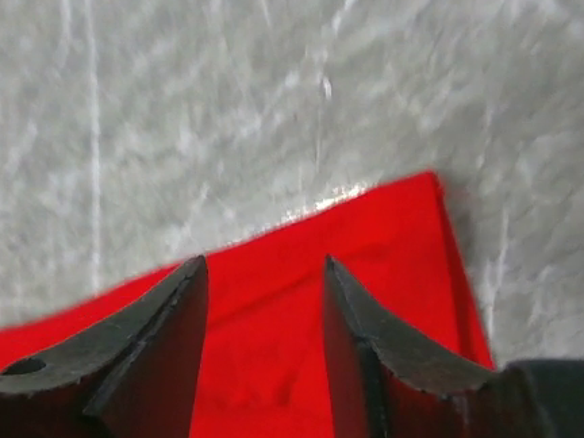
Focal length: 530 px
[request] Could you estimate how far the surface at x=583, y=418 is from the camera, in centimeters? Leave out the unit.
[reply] 3.2
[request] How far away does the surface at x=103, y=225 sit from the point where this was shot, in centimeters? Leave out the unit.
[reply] 32.3
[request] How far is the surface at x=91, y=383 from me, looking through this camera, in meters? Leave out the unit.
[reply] 0.067
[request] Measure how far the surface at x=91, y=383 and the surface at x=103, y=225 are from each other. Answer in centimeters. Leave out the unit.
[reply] 27.2
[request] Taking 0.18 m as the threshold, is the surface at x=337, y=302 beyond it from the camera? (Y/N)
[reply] N
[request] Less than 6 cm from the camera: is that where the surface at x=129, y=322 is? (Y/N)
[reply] N
